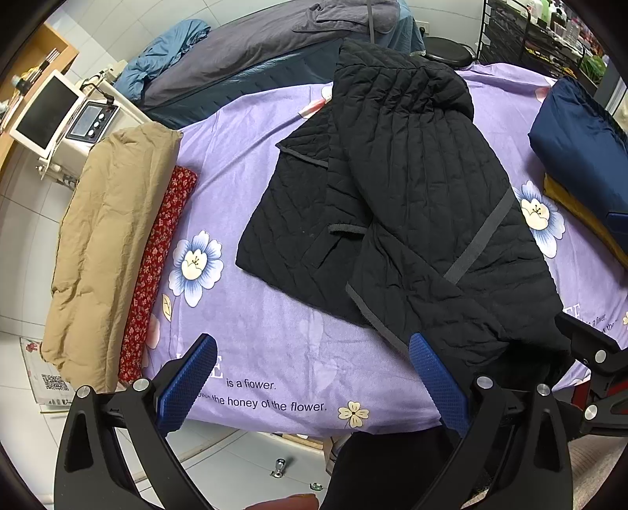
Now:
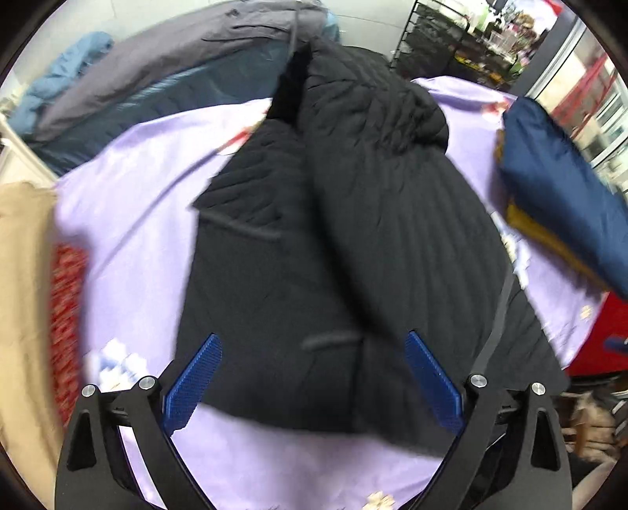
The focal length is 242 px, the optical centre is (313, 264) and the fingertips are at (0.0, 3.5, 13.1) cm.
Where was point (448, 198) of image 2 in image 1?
[452, 143]
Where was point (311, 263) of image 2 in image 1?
[342, 178]
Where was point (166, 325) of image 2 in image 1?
[244, 221]
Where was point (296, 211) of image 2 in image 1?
[341, 149]
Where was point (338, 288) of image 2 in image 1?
[357, 195]
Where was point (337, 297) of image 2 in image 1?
[355, 201]
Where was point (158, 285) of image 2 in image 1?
[245, 196]
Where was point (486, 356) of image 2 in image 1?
[465, 263]
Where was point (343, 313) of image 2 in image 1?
[357, 211]
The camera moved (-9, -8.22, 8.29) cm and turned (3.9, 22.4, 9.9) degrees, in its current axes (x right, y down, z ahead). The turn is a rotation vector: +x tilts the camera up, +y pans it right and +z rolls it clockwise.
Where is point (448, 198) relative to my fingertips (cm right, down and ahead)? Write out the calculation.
Same point in image 1: (452, 143)
Lens distortion: significant, but it mostly cancels in the depth
Without the rotation = (452, 143) rotated by (-3.9, -22.4, -9.9) degrees = (325, 164)
Disparity in x = 325 − 448 = -123 px
Pixels from centre = 325 − 313 = 12 px
Depth = (focal length × move right − pixels from centre × move ahead) ÷ disparity = (242 × (-9) − 12 × 8.29) ÷ (-123) = (-2178 − 99.48) ÷ (-123) = -2277.48 ÷ (-123) = 18.5 cm
Right of the camera ≈ 12.0 cm
Down from the camera ≈ -5.9 cm
Offset = (right, down, depth) − fingertips = (12.0, -5.9, 18.5) − (0.0, 3.5, 13.1) = (12.0, -9.4, 5.4) cm
Between the fingers? no
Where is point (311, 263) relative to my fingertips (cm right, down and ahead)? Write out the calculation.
Same point in image 1: (342, 178)
Lens distortion: small
Without the rotation = (342, 178) rotated by (-3.9, -22.4, -9.9) degrees = (232, 198)
Disparity in x = 232 − 311 = -79 px
Pixels from centre = 232 − 313 = -81 px
Depth = (focal length × move right − pixels from centre × move ahead) ÷ disparity = (242 × (-9) − (-81) × 8.29) ÷ (-79) = (-2178 − (-671.49)) ÷ (-79) = -1506.51 ÷ (-79) = 19.1 cm
Right of the camera = (x − centre x) × depth ÷ focal length = (311 − 313) × 19.1 ÷ 242 = -0.2 cm
Down from the camera = (y − centre y) × depth ÷ focal length = (263 − 264) × 19.1 ÷ 242 = -0.1 cm
Offset = (right, down, depth) − fingertips = (-0.2, -0.1, 19.1) − (0.0, 3.5, 13.1) = (-0.2, -3.6, 6.0) cm
Between the fingers? no
